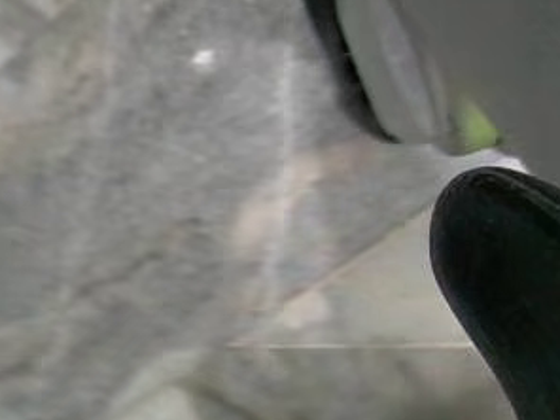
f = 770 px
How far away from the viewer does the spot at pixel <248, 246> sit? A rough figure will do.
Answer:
64 centimetres
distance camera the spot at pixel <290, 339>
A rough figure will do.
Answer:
67 centimetres
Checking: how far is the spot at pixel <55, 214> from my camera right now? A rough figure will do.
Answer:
64 centimetres
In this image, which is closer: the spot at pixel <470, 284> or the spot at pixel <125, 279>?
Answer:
the spot at pixel <470, 284>
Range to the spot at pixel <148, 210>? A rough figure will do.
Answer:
63 centimetres
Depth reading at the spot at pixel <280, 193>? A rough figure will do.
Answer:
62 centimetres
